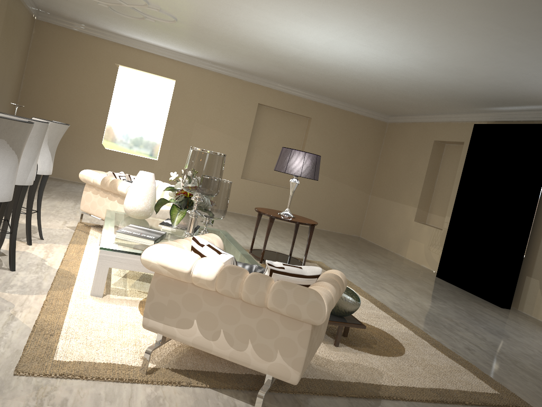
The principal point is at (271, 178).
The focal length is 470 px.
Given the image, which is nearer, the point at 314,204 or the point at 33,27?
the point at 33,27

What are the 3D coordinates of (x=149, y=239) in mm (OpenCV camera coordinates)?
(-783, 392, 3021)

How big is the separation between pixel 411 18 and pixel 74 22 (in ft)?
17.7

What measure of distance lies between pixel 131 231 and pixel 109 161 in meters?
4.69

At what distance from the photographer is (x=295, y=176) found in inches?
190

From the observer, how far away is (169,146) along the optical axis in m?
7.71

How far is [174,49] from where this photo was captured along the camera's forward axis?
7356 millimetres

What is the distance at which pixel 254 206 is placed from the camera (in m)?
8.28

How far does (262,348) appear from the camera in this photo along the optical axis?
193cm

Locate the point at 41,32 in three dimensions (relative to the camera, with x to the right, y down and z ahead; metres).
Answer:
(-3.41, -2.17, 6.97)

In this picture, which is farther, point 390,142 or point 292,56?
point 390,142

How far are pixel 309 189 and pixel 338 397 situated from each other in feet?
21.0

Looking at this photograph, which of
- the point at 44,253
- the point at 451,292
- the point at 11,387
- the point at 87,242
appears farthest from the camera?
the point at 451,292

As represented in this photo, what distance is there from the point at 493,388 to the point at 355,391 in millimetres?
1037

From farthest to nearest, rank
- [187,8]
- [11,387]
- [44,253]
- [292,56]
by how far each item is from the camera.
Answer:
[292,56]
[187,8]
[44,253]
[11,387]

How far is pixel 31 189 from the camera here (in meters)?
3.48

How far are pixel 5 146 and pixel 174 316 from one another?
112 centimetres

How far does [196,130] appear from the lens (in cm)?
782

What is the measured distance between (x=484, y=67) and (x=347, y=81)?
2353 millimetres

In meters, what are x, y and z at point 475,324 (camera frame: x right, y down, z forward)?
(1.87, 1.33, 4.28)

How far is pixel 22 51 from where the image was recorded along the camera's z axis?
6.57 metres

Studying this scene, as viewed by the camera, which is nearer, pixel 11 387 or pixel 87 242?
pixel 11 387

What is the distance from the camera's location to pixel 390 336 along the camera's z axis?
331cm
